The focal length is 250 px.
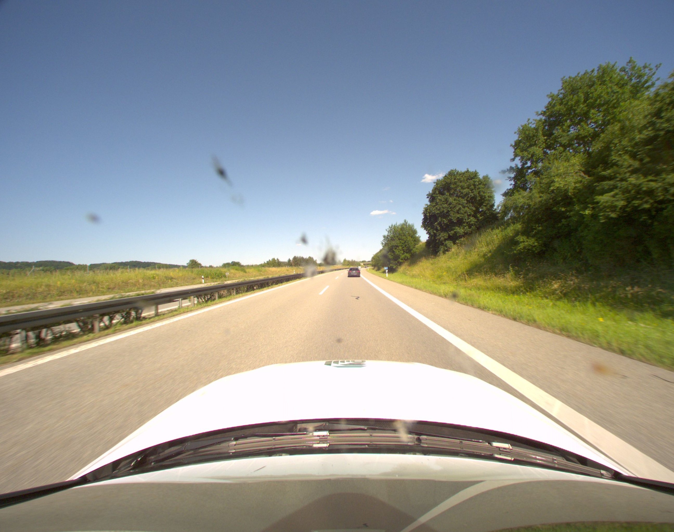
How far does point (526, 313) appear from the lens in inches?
275

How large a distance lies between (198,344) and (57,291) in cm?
2527

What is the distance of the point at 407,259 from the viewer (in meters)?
44.8

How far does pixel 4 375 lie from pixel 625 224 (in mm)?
15732

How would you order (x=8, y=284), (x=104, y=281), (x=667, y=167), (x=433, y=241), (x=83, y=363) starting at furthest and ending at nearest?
(x=433, y=241) → (x=104, y=281) → (x=8, y=284) → (x=667, y=167) → (x=83, y=363)

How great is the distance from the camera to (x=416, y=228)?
46520 millimetres

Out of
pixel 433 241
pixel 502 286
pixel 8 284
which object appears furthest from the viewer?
pixel 433 241

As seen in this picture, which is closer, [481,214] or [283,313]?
[283,313]

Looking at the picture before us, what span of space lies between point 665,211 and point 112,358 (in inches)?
538

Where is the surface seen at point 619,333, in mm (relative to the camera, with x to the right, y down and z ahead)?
(5219, 1283, 4741)

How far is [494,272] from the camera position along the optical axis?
16.1m

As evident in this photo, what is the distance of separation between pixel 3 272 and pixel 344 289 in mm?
29822

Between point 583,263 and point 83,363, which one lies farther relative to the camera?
point 583,263

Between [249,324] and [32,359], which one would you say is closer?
[32,359]

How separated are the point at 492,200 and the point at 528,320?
30033 mm

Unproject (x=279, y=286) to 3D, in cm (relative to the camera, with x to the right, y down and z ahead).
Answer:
(-479, 169, 1942)

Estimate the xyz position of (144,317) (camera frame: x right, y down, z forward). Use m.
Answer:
(-6.62, 1.77, 8.48)

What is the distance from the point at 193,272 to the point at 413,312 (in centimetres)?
4235

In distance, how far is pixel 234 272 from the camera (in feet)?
175

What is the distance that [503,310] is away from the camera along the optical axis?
7.72 meters

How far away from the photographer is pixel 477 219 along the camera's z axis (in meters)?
27.8

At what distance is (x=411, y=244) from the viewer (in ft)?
143

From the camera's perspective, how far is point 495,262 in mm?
16677
